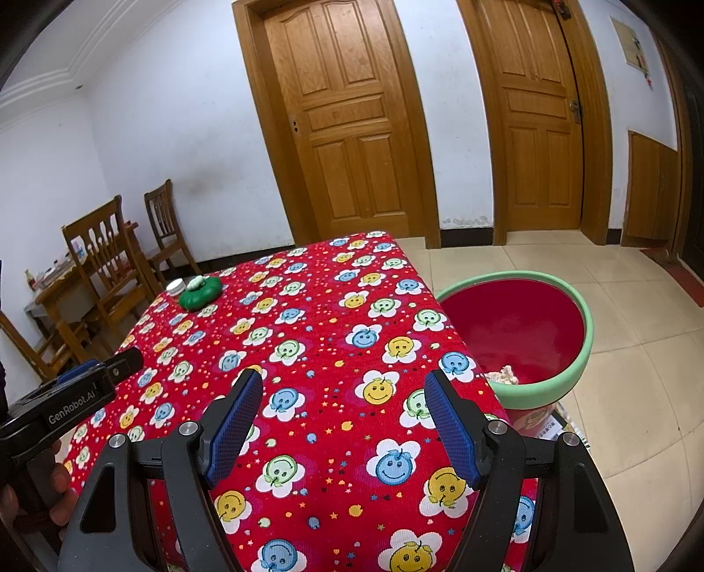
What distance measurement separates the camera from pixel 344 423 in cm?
20.5

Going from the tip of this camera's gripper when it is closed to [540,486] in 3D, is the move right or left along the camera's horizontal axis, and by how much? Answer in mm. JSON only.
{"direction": "right", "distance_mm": 65}

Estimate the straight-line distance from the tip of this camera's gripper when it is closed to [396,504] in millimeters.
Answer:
101

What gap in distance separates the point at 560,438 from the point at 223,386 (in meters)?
0.294

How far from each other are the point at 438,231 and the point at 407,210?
287 millimetres

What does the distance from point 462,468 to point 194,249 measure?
2457 mm

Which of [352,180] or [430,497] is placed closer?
[430,497]

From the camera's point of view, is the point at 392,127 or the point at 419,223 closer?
the point at 392,127

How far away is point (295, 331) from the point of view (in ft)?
1.051

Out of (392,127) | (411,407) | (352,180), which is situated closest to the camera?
(411,407)

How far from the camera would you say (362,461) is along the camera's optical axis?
6.81 inches

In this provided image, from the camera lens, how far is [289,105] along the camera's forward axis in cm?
146.4

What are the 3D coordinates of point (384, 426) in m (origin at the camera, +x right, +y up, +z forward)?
(0.030, -0.097, 0.194)

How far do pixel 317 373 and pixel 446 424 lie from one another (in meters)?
0.184

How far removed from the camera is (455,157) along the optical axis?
4.242 feet

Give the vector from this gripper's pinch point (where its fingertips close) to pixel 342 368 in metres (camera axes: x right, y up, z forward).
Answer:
(-0.005, -0.028, 0.129)

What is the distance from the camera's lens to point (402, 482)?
0.497 ft

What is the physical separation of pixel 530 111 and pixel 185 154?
2.462 meters

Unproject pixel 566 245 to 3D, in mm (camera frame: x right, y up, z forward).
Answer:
(1491, 381, 1362)

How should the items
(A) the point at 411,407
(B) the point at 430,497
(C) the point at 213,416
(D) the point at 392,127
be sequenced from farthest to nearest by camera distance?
(D) the point at 392,127 > (A) the point at 411,407 > (B) the point at 430,497 > (C) the point at 213,416

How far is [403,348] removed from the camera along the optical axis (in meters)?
0.261

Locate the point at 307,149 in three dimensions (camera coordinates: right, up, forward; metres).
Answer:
(-0.260, 1.038, 1.641)

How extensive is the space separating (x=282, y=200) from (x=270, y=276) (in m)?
1.388

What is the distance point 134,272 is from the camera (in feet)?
3.842

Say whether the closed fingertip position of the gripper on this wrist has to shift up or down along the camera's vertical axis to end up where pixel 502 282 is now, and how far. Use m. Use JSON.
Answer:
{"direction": "up", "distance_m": 0.067}

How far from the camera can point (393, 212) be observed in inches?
70.00

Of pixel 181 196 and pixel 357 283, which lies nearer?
pixel 357 283
